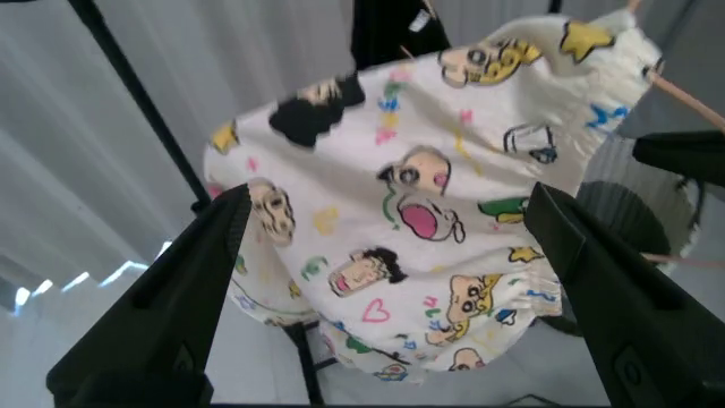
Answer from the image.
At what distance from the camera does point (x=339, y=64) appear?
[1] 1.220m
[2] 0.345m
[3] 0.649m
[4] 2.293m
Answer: 1
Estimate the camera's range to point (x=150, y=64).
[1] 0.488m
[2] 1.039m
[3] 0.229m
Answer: 2
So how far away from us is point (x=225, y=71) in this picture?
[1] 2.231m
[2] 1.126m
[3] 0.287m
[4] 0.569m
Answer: 2
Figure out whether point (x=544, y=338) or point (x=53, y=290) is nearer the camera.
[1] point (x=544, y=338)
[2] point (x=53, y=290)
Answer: 1
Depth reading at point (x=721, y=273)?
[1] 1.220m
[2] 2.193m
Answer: 1
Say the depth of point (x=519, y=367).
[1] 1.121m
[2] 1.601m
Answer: 1
